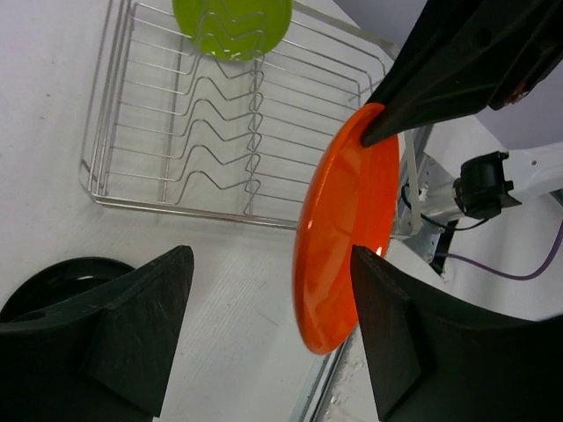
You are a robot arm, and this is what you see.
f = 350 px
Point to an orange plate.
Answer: (348,229)
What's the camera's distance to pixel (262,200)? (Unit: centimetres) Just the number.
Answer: 47.9
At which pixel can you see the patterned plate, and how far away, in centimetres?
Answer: Not visible.
